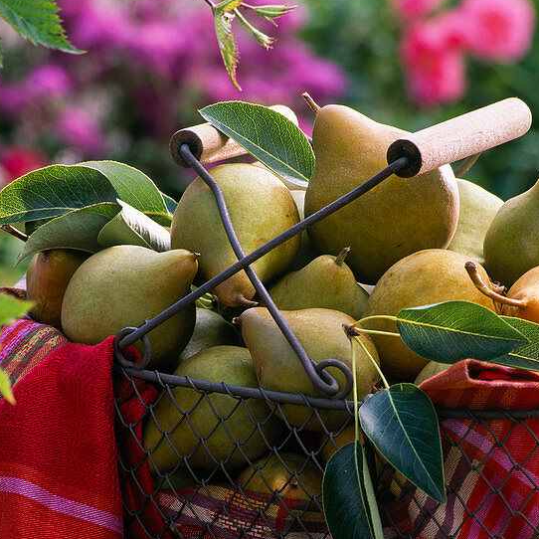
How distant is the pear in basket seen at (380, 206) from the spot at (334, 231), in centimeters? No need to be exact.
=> Roughly 3 centimeters in a straight line.
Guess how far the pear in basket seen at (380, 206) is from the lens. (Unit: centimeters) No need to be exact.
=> The depth is 94 centimeters.
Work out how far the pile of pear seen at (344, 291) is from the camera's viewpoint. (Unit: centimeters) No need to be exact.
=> About 93 centimeters.
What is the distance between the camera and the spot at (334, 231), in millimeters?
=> Somewhere near 947 millimeters.
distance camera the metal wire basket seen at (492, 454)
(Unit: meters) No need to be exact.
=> The camera is 0.87 meters from the metal wire basket seen at (492, 454).
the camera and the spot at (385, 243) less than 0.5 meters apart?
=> no
